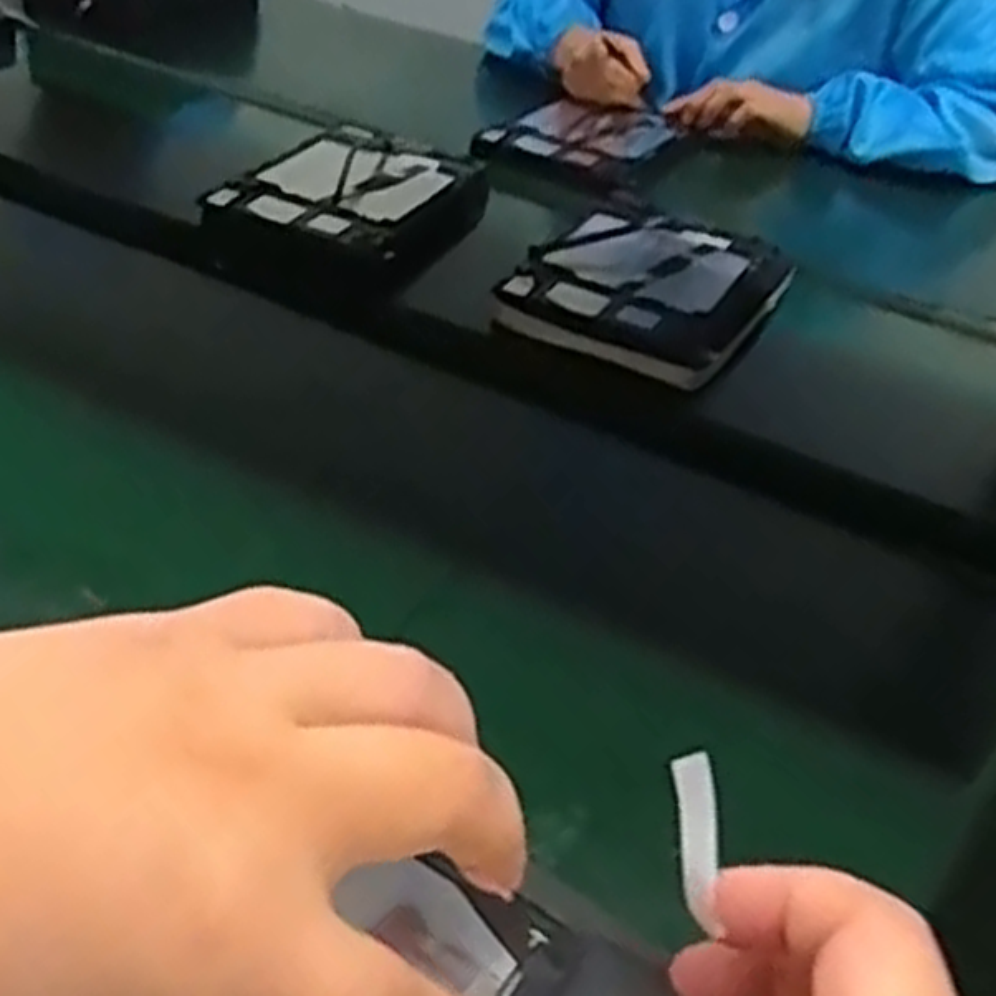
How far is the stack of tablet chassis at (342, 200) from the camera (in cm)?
97.4
